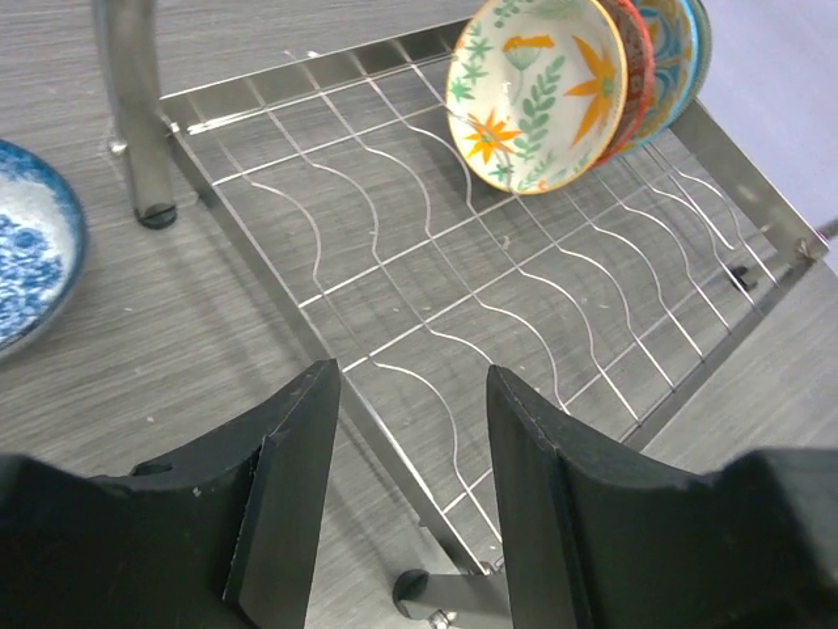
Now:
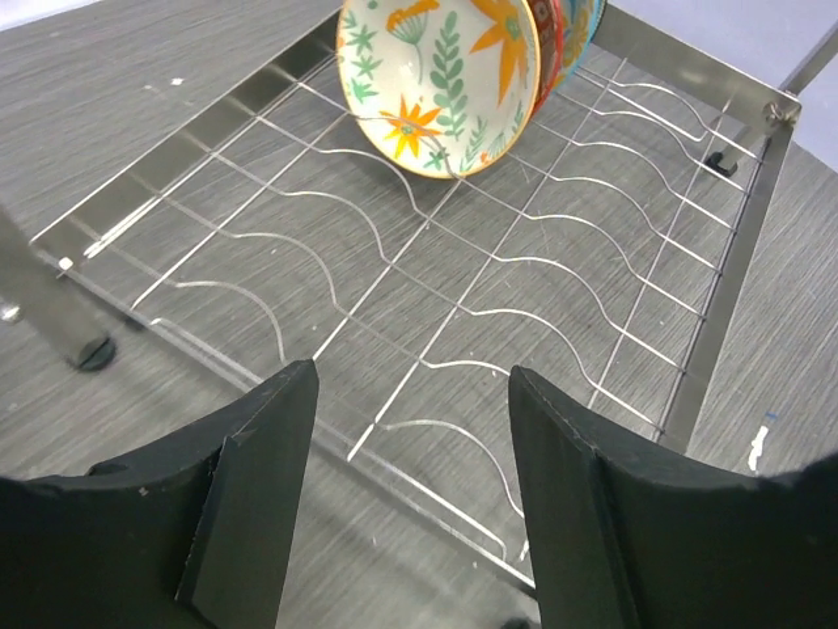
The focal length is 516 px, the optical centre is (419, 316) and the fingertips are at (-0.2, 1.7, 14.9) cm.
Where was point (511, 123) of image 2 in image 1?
[575, 164]
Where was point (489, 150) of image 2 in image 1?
[548, 179]
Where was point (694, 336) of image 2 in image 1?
[660, 400]
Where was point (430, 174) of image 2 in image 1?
[490, 182]
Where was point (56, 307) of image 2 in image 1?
[150, 160]
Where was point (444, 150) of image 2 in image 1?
[511, 167]
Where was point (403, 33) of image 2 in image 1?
[515, 58]
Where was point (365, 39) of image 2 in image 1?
[482, 50]
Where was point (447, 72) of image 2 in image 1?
[538, 104]
